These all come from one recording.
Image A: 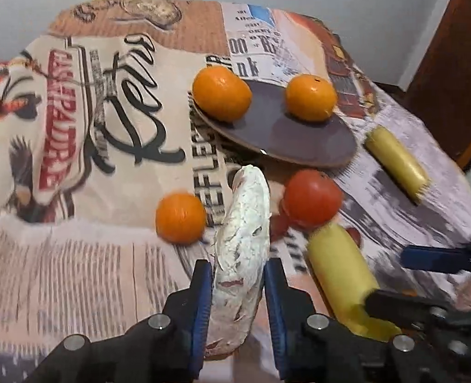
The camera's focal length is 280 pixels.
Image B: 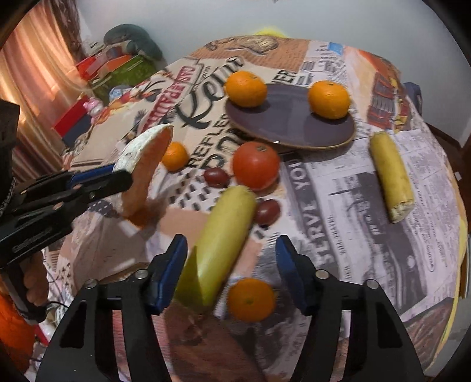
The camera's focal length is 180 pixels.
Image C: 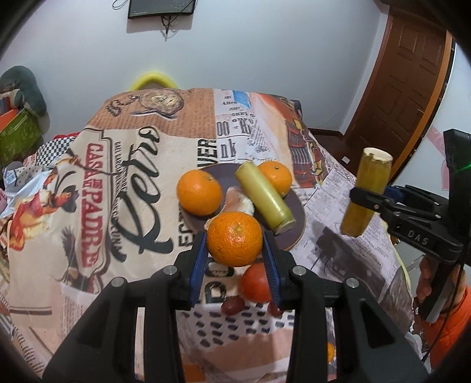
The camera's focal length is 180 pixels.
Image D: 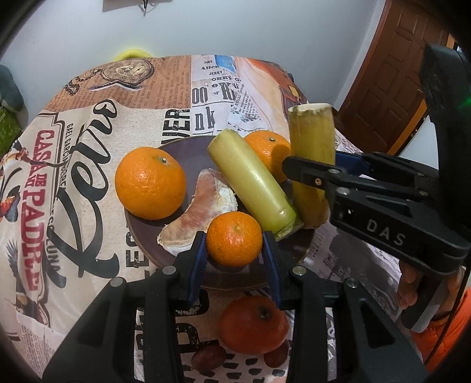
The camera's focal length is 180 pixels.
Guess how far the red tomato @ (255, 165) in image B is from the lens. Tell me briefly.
0.16 meters or so.
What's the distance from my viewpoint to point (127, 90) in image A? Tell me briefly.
Approximately 0.29 meters.
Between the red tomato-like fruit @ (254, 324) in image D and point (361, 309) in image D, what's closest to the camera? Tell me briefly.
Should be point (361, 309) in image D.
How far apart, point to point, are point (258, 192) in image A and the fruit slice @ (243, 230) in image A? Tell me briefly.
That's roughly 0.02 meters.
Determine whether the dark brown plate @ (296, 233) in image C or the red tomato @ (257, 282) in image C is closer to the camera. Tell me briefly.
The red tomato is nearer.
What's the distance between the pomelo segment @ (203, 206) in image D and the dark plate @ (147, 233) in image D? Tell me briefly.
Straight line: 0.05 meters.
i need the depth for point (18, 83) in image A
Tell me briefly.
I'd say 0.24 meters.
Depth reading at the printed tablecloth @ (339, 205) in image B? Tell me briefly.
Looks like 0.16 meters.
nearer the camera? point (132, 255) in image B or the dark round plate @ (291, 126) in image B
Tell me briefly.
The closer one is point (132, 255) in image B.
